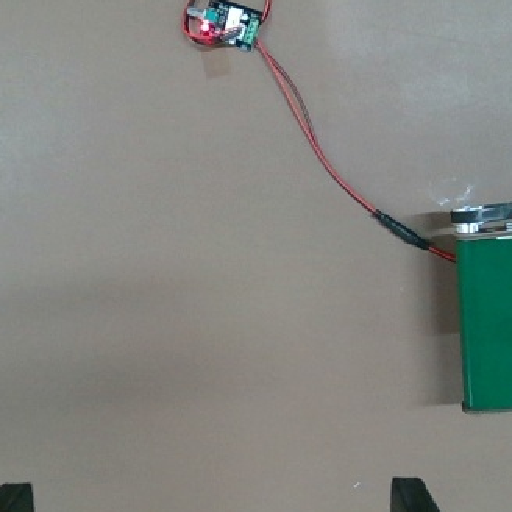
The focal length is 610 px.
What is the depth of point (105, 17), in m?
0.548
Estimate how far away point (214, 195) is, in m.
0.571
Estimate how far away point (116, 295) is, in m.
0.594
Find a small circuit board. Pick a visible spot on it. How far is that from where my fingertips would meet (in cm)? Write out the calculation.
Where the fingertips would meet: at (216, 494), depth ≈ 16.4 cm
Small circuit board: at (230, 21), depth ≈ 53.1 cm
Forward = object depth - fingertip depth = 53.1 - 16.4 = 36.7 cm
Right of the fingertips ≈ -1.1 cm
Down from the fingertips ≈ -27.8 cm
Distance = √(forward² + right² + down²) = √(36.7² + (-1.1)² + (-27.8)²) = 46.1 cm
